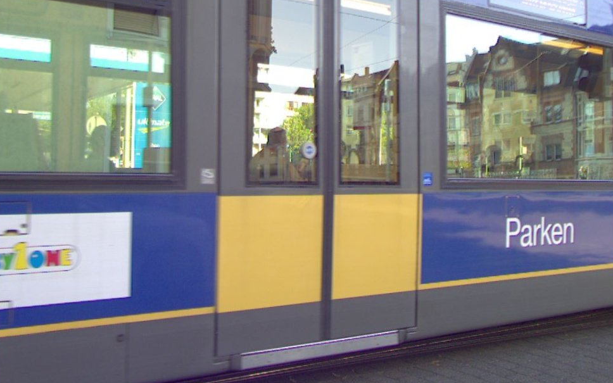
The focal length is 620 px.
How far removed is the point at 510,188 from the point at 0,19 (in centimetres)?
374

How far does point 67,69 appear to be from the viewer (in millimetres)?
2906

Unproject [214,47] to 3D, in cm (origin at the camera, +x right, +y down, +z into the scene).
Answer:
(-92, -138, 609)

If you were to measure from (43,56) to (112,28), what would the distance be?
389mm

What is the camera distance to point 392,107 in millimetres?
4191

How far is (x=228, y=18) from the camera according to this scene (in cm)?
587

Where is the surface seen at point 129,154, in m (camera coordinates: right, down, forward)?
(-0.90, -0.18, 3.08)

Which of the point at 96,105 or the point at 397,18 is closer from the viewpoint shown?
the point at 96,105

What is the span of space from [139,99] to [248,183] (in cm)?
76

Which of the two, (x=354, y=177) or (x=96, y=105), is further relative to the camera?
(x=354, y=177)

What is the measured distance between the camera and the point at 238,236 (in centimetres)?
349

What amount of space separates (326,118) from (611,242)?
9.56 ft

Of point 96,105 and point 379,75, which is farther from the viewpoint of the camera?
point 379,75

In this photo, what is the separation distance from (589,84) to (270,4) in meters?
3.28

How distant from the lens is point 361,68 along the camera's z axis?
3.99 metres

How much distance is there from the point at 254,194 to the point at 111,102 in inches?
37.7

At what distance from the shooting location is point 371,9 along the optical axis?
4.04 m

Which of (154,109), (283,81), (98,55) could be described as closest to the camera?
(98,55)

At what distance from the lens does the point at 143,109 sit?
3100 millimetres

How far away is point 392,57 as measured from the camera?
4.13m

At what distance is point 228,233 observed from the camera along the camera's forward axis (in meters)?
3.43

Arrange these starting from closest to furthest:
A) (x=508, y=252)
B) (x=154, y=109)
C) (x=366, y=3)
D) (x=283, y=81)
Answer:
(x=154, y=109)
(x=283, y=81)
(x=366, y=3)
(x=508, y=252)

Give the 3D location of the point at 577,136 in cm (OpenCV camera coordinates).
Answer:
(231, -46, 567)
